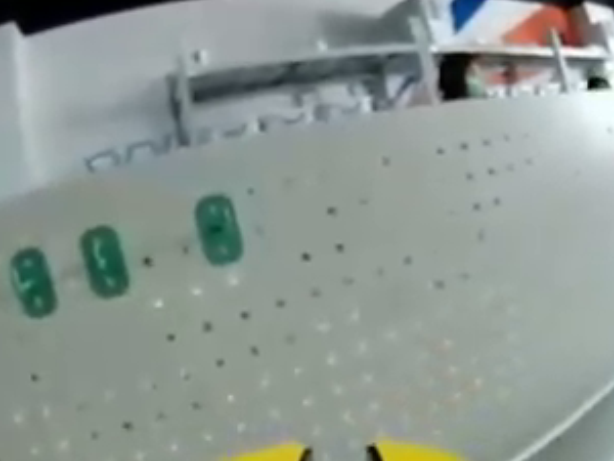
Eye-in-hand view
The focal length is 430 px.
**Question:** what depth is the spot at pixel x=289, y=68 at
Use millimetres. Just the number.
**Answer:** 2460

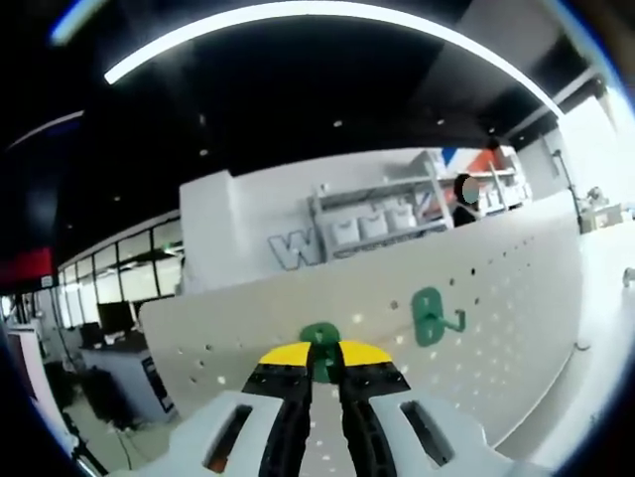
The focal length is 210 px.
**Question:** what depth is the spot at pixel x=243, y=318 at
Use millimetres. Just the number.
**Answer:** 121

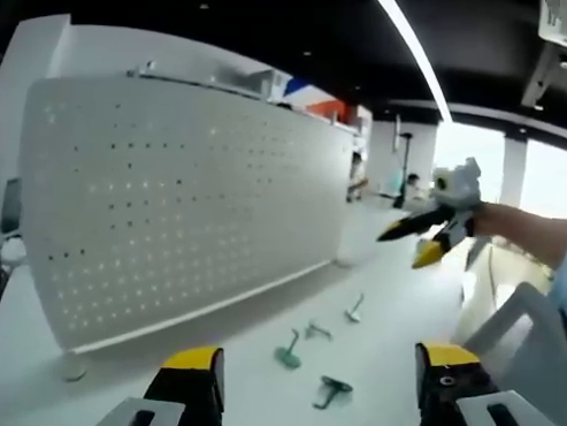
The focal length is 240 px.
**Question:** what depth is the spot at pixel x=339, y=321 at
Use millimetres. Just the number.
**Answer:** 404

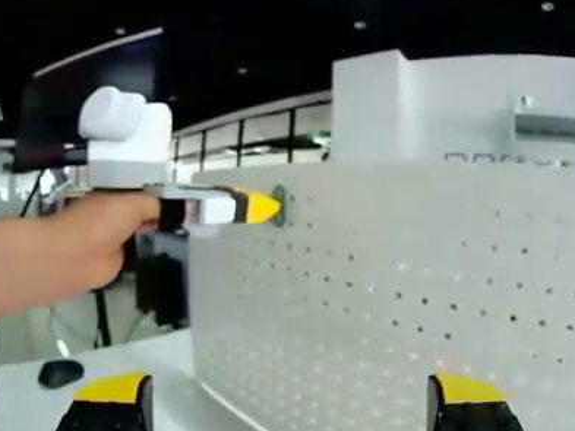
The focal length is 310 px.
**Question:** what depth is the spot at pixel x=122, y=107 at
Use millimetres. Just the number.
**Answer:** 184

